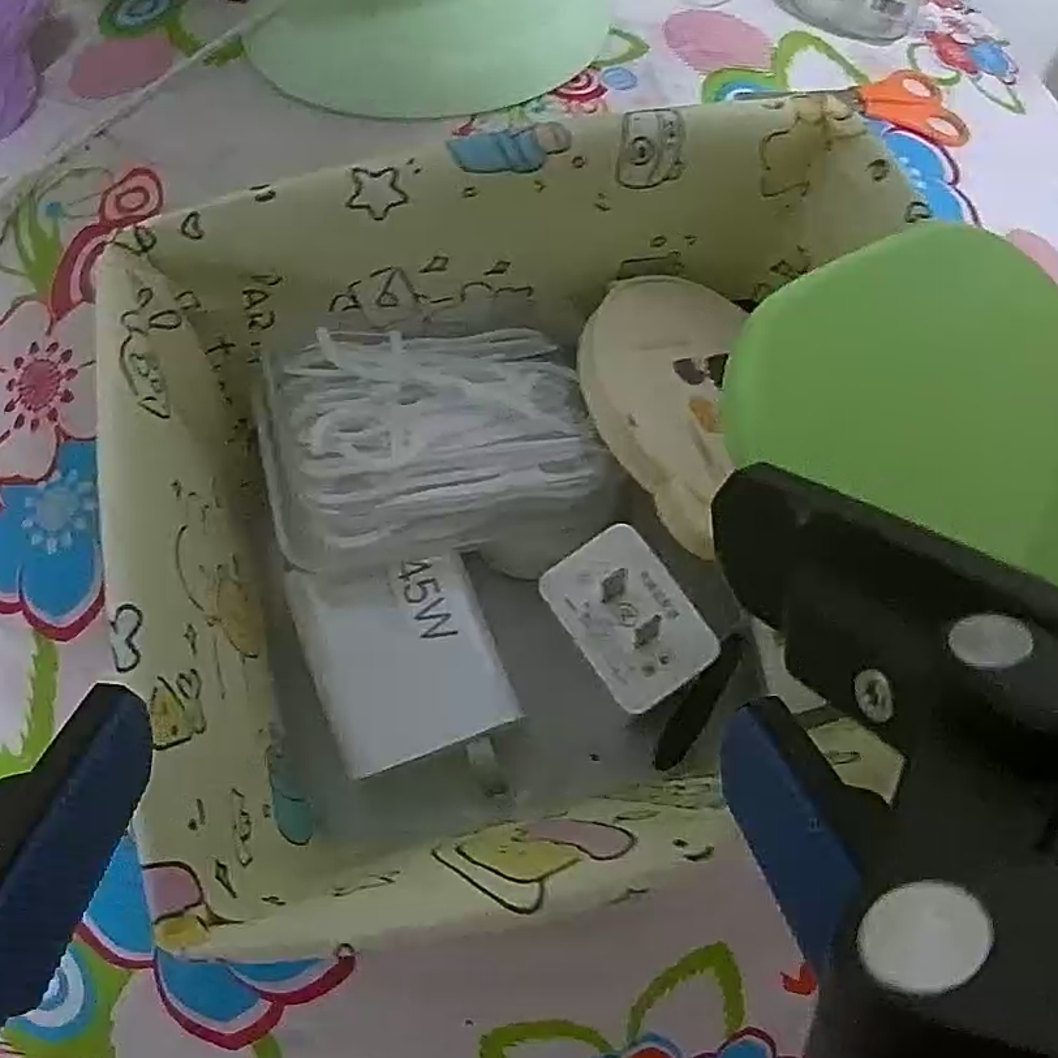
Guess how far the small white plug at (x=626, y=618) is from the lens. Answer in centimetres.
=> 17.5cm
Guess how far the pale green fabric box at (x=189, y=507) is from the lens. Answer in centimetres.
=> 16.6cm
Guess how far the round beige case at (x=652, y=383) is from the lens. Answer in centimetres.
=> 18.7cm
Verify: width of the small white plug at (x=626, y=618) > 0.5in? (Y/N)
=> Y
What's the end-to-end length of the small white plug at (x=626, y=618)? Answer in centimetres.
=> 4.0cm
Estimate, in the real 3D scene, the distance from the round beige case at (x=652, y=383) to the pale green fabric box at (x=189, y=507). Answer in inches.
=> 4.4in
